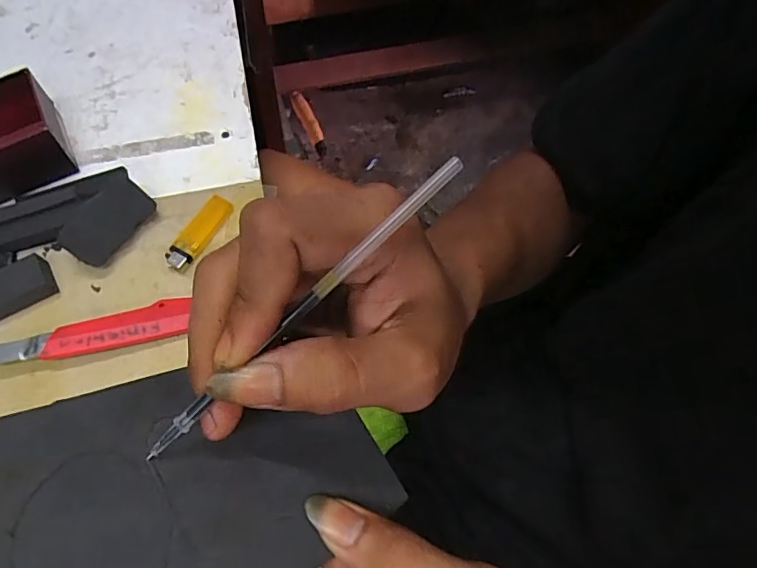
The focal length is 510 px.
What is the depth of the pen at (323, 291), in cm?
15.3
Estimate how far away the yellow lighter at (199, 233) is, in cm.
47.0
